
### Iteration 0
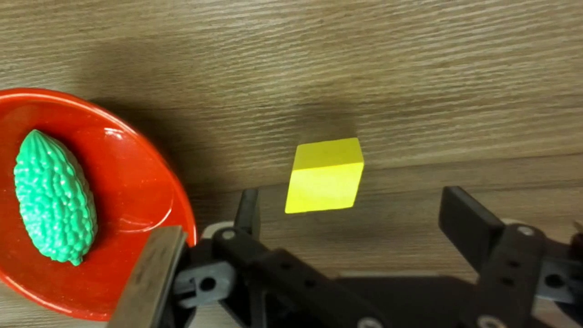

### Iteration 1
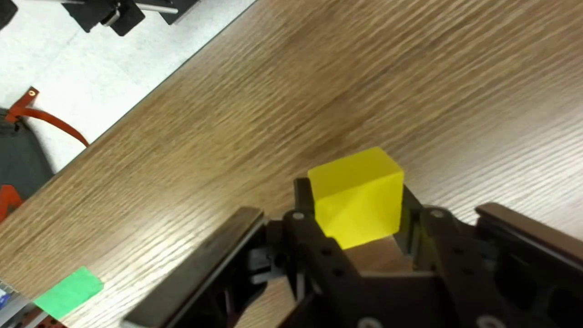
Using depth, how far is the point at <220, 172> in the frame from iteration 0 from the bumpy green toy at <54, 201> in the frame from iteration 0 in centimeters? Going straight from the point at <220, 172> in the frame from iteration 0 to the bumpy green toy at <54, 201> in the frame from iteration 0 covers 10.3 centimetres.
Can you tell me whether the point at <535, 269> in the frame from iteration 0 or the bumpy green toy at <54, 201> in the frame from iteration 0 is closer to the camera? When the point at <535, 269> in the frame from iteration 0 and the bumpy green toy at <54, 201> in the frame from iteration 0 are compared by distance to the camera, the closer is the point at <535, 269> in the frame from iteration 0.
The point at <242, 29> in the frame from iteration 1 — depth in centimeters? Along the camera's viewing axis, the point at <242, 29> in the frame from iteration 1 is 16.8 centimetres out.
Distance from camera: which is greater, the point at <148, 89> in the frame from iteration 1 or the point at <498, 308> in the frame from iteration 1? Of the pair the point at <148, 89> in the frame from iteration 1 and the point at <498, 308> in the frame from iteration 1, the one farther out is the point at <148, 89> in the frame from iteration 1.
